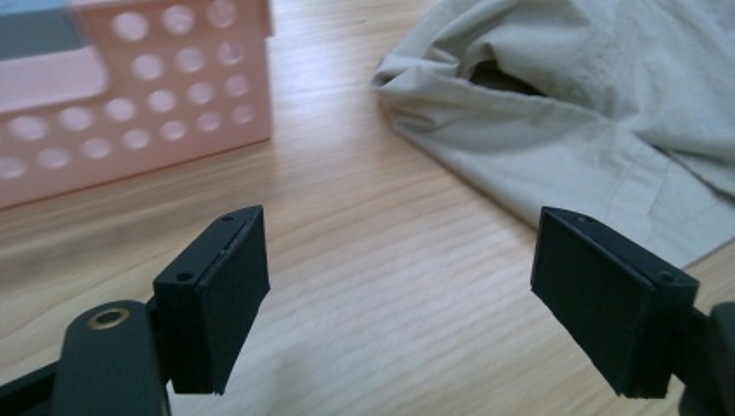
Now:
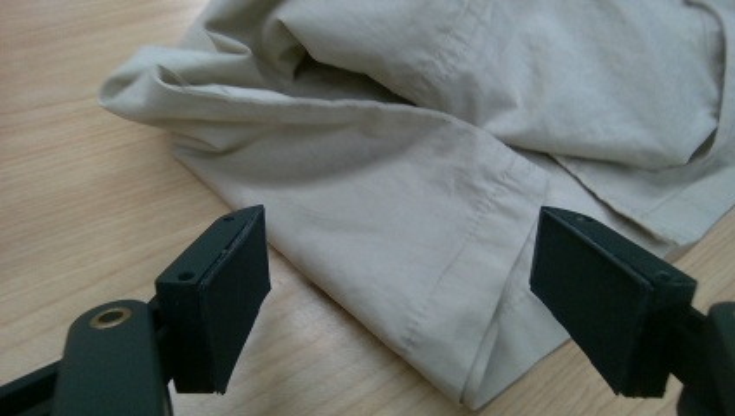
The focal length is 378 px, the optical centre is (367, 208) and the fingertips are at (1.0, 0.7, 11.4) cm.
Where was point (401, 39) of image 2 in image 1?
[571, 60]
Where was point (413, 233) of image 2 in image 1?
[574, 189]
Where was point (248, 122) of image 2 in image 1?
[469, 106]
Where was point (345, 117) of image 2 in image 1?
[529, 109]
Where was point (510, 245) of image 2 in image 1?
[644, 202]
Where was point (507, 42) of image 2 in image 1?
[634, 68]
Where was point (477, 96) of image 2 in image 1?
[615, 102]
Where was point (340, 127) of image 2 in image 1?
[517, 117]
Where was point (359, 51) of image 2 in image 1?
[540, 66]
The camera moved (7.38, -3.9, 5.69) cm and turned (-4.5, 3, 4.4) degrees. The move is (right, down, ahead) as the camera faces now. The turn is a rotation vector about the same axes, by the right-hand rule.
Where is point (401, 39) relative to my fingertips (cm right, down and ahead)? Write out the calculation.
Match in image 1: (571, 60)
Lens distortion: small
With the camera's turn undone = (571, 60) rotated by (4.5, -3, -4.4) degrees = (540, 14)
Parallax in x = 540 − 401 = 139 px
Pixels from centre = 540 − 367 = 173 px
Depth = (focal length × move right − pixels from centre × move ahead) ÷ parallax = (378 × 7.38 − 173 × 5.69) ÷ 139 = (2789.64 − 984.37) ÷ 139 = 1805.27 ÷ 139 = 13.0 cm
Right of the camera = (x − centre x) × depth ÷ focal length = (401 − 367) × 13.0 ÷ 378 = 1.2 cm
Down from the camera = (y − centre y) × depth ÷ focal length = (39 − 208) × 13.0 ÷ 378 = -5.8 cm
From the fingertips = (right, down, depth) − fingertips = (1.2, -5.8, 13.0) − (1.0, 0.7, 11.4) = (0.2, -6.5, 1.6) cm
Between the fingers? no
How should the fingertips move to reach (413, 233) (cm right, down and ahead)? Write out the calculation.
Match in image 1: (574, 189)
Lens distortion: small
With the camera's turn undone = (574, 189) rotated by (4.5, -3, -4.4) degrees = (547, 145)
Parallax in x = 547 − 413 = 134 px
Pixels from centre = 547 − 367 = 180 px
Depth = (focal length × move right − pixels from centre × move ahead) ÷ parallax = (378 × 7.38 − 180 × 5.69) ÷ 134 = (2789.64 − 1024.2) ÷ 134 = 1765.44 ÷ 134 = 13.2 cm
Right of the camera = (x − centre x) × depth ÷ focal length = (413 − 367) × 13.2 ÷ 378 = 1.6 cm
Down from the camera = (y − centre y) × depth ÷ focal length = (233 − 208) × 13.2 ÷ 378 = 0.9 cm
From the fingertips = (right, down, depth) − fingertips = (1.6, 0.9, 13.2) − (1.0, 0.7, 11.4) = (0.6, 0.2, 1.8) cm
Between the fingers? no
